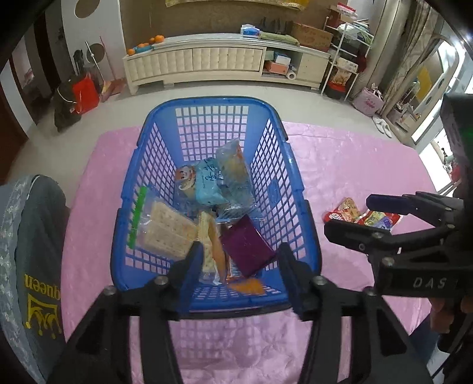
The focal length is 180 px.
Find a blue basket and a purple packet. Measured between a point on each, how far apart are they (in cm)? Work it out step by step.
Blue basket: pixel (183, 131), depth ≈ 26.4 cm
Purple packet: pixel (250, 252), depth ≈ 21.7 cm
Difference in the image plane ≈ 20.1 cm
Depth difference = 26.4 - 21.7 = 4.7 cm
Straight-line distance = sqrt(difference in the image plane^2 + depth difference^2) = sqrt(20.1^2 + 4.7^2) = 20.6 cm
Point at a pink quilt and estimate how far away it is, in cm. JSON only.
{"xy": [340, 164], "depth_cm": 35.9}
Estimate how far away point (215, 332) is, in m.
0.194
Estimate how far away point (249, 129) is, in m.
0.274
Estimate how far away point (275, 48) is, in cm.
104.4
